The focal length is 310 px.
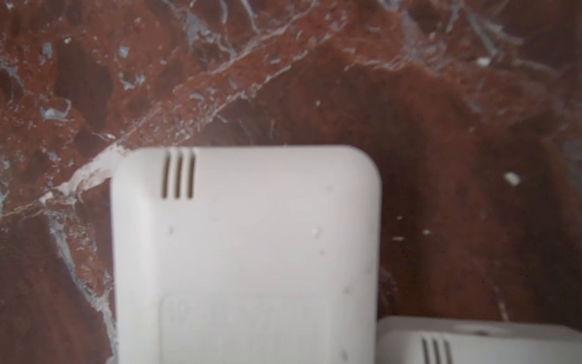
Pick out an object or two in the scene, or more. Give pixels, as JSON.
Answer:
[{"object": "remote", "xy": [246, 272]}]

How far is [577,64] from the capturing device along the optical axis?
3.79 inches

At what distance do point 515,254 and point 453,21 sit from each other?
6.2 cm

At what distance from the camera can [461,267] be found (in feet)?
0.31

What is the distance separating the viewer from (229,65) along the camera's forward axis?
10.9 cm

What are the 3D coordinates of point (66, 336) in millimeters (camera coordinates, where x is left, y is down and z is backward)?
(92, 59, -110)

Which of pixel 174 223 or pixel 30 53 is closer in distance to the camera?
pixel 174 223

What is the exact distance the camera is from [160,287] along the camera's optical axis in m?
0.06

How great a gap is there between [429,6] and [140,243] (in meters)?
0.10

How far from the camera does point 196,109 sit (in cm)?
11.0

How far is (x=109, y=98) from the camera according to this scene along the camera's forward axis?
115mm

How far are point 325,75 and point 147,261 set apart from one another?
7.6cm

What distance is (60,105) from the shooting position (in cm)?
11.8

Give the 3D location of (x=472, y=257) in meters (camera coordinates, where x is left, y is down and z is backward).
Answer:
(-0.049, 0.020, -0.095)

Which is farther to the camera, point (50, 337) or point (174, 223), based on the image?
point (50, 337)

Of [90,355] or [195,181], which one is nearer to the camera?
[195,181]

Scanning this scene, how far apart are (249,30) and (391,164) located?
62mm

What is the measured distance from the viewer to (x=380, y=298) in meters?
0.10
